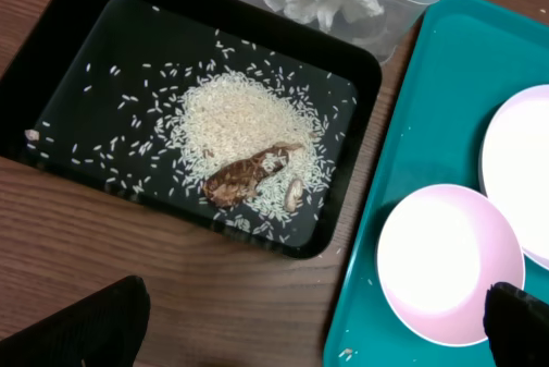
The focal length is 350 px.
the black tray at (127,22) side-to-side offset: 173mm left
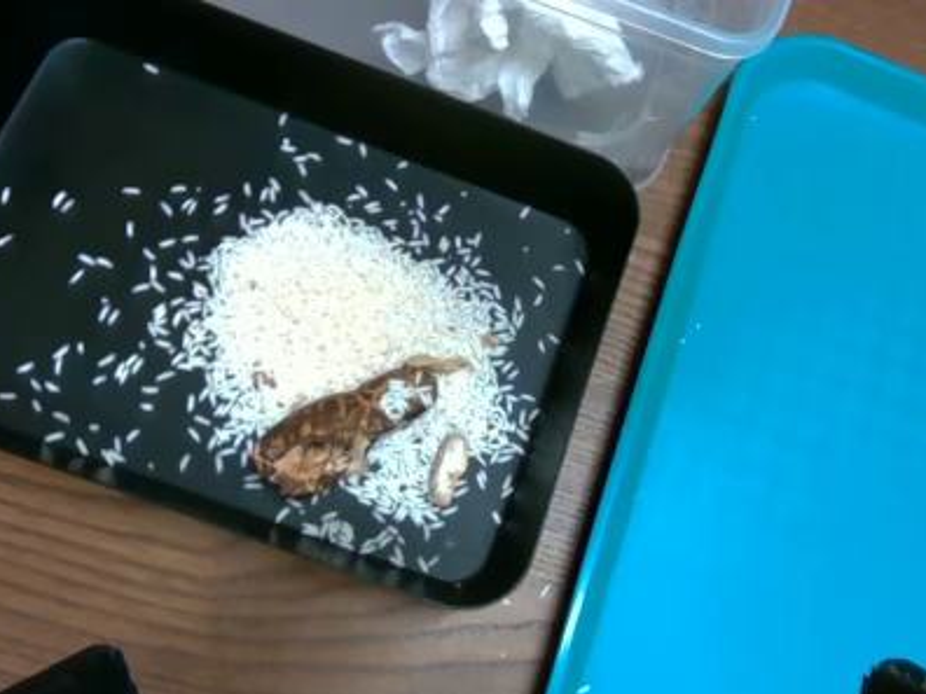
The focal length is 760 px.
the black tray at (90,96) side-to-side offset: 172mm left
